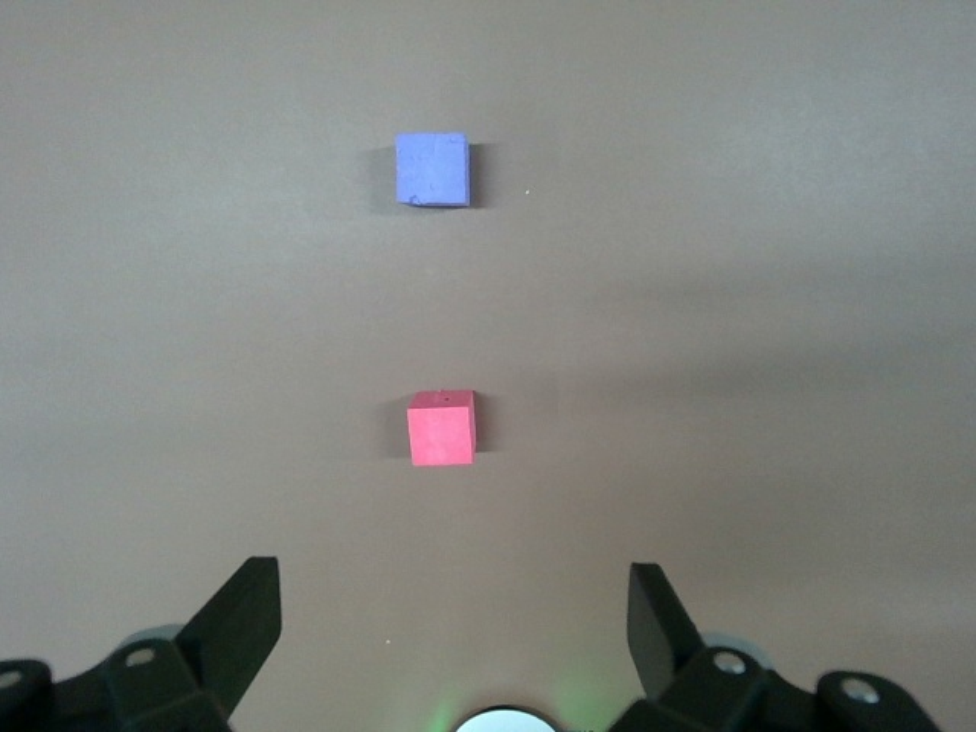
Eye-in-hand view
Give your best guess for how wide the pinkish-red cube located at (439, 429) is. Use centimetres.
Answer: roughly 6.6 centimetres
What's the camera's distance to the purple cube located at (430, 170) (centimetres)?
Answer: roughly 51.8 centimetres
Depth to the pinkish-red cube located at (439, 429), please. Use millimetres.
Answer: roughly 573 millimetres
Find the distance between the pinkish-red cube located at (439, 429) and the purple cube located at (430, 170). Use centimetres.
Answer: roughly 23.9 centimetres
